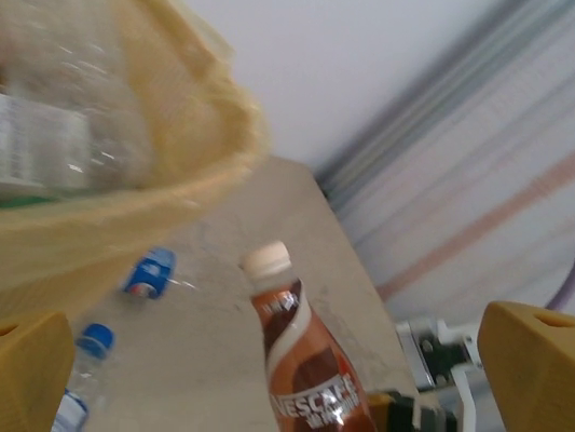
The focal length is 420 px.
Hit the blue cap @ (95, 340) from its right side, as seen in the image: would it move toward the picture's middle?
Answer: No
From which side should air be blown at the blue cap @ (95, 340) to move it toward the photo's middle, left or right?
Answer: Left
